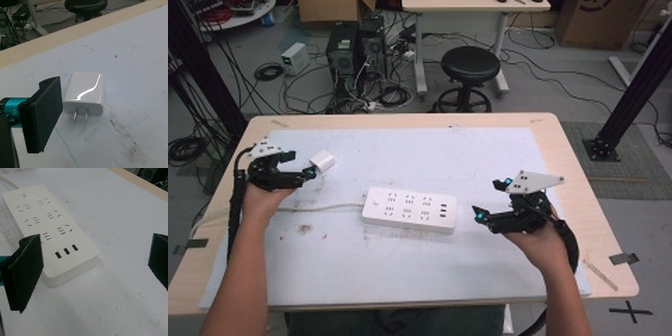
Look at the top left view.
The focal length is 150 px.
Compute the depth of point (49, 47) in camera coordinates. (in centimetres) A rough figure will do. Around 33cm.
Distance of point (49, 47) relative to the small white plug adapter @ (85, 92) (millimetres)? Around 188mm.
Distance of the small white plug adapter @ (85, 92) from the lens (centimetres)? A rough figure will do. Around 18cm.
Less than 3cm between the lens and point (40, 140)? No.
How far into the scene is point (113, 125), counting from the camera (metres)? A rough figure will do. Around 0.18m.
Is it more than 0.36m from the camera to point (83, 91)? No.
